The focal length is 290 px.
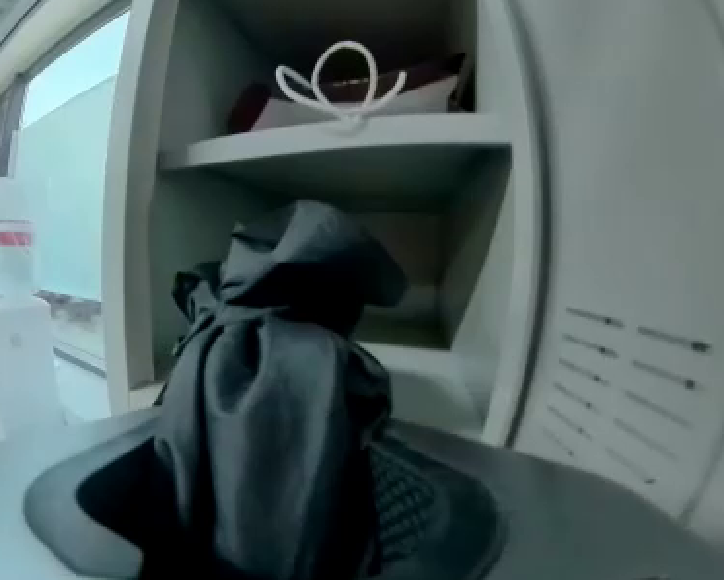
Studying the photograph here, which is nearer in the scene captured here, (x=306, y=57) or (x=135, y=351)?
(x=135, y=351)

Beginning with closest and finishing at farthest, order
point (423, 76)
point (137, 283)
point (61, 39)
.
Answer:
point (137, 283)
point (423, 76)
point (61, 39)

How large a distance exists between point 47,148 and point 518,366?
238.6 centimetres

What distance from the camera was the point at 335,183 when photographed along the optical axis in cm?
30.9

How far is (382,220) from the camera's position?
54.1cm

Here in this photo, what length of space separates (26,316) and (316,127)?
121.4 cm

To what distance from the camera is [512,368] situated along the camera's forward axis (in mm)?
142

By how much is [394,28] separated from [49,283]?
7.080ft

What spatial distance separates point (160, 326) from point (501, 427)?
0.25m

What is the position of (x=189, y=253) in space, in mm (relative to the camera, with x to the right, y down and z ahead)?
(-155, -32, 234)

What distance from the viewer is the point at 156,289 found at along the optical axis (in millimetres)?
199

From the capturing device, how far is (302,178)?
280 mm

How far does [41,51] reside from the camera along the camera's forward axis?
0.84 metres

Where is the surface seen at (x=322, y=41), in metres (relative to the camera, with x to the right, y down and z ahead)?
(-0.033, -0.354, 0.340)

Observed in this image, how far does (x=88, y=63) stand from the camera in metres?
0.92

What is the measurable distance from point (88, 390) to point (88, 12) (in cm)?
222.7

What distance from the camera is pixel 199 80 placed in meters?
0.22

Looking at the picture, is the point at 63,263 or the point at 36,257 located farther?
the point at 63,263

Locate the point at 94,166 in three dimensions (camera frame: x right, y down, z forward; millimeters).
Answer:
(-1327, -637, 995)

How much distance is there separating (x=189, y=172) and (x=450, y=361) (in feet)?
1.13

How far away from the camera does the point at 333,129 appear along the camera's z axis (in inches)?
7.33

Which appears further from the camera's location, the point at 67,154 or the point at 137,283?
the point at 67,154

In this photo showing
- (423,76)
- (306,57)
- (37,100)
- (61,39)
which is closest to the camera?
(423,76)
